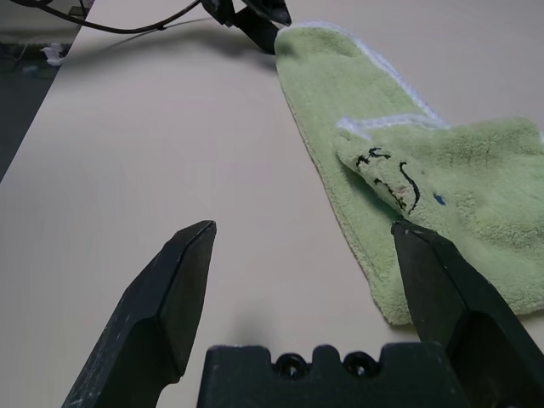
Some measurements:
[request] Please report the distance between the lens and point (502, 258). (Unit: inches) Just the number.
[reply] 6.7
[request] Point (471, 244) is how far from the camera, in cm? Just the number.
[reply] 17.4
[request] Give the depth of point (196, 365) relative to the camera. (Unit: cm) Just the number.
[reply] 14.6
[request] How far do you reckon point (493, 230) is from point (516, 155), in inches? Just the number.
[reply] 2.7
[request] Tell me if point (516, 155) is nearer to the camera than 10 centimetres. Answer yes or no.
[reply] No
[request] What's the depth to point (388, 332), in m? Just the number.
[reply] 0.161
